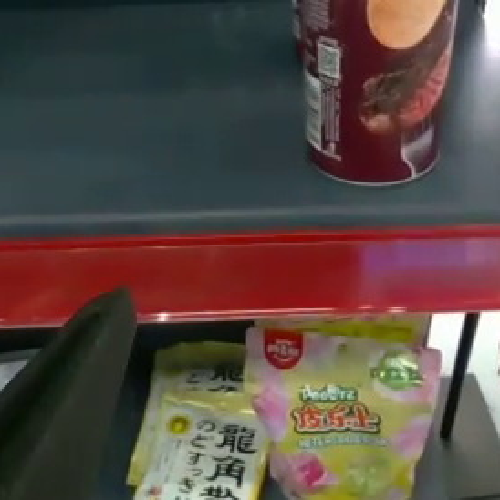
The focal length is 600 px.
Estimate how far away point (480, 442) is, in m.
1.308
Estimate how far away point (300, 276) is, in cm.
27.4
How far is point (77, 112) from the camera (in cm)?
34.6
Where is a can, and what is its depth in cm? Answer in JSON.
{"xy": [376, 55], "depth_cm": 24.1}
